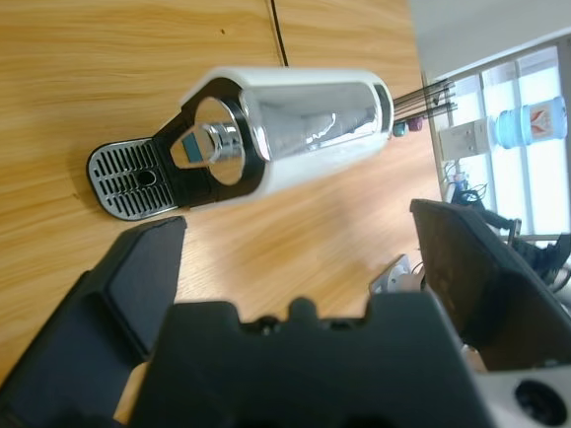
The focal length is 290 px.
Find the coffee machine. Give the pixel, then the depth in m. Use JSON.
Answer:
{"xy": [285, 131], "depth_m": 0.226}

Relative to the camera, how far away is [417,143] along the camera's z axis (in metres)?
0.88

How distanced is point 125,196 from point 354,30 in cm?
63.2

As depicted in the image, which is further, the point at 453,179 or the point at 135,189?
the point at 453,179

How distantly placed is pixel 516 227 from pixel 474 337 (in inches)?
19.88

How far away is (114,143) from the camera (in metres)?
0.32

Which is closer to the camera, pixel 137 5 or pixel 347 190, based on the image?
pixel 137 5

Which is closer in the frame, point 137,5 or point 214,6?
point 137,5

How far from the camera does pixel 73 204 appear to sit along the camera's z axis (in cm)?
31.1

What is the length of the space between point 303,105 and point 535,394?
0.755 ft

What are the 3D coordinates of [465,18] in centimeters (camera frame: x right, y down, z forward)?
(108.5, -117.4, 181.5)

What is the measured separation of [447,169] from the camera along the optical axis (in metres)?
2.10

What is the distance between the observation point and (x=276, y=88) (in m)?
0.23

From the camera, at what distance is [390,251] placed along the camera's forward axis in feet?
2.43

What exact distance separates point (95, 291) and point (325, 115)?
0.23m

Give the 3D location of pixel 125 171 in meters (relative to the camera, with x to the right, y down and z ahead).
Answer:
(-0.172, -0.046, 0.324)

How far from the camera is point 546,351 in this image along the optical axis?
58 mm

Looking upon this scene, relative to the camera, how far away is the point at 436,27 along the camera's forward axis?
6.337 ft
